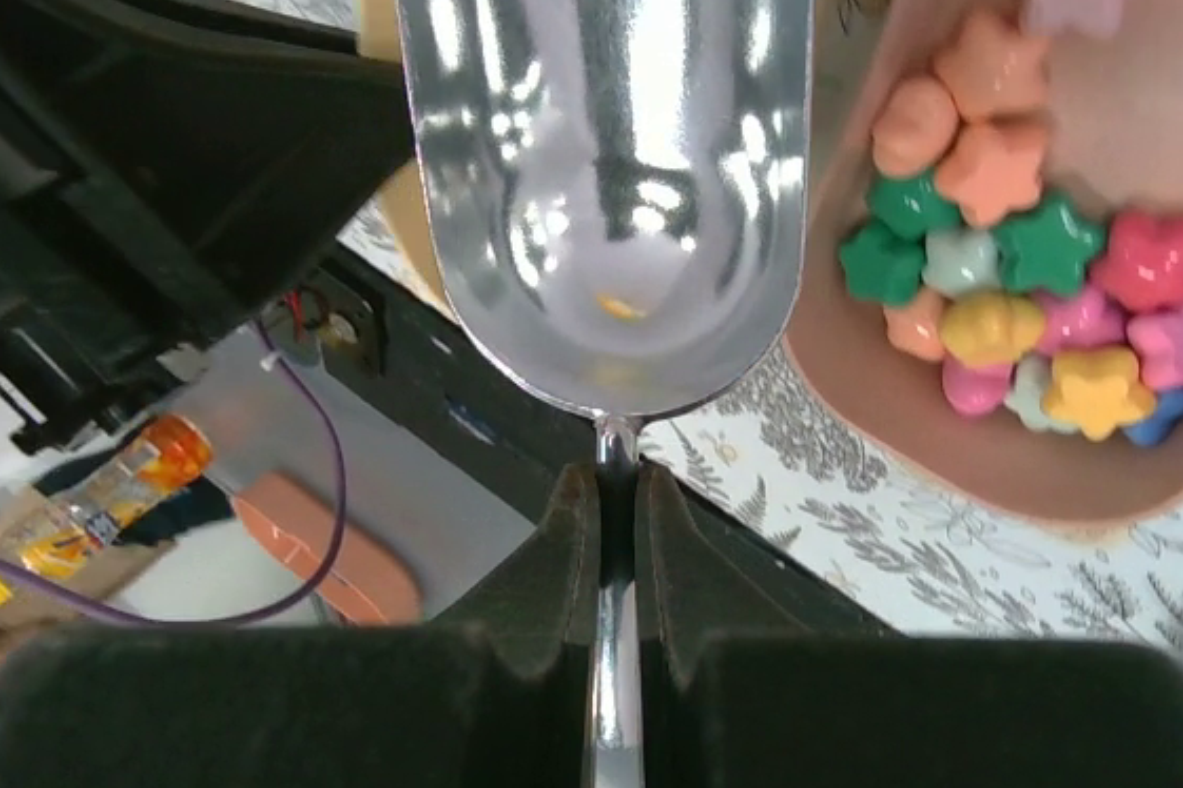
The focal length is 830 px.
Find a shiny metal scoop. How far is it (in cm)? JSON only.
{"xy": [610, 20], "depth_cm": 10.4}
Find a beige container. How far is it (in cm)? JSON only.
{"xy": [1175, 114], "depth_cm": 16.6}
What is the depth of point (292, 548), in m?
0.710
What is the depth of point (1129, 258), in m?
0.177
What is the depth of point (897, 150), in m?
0.186
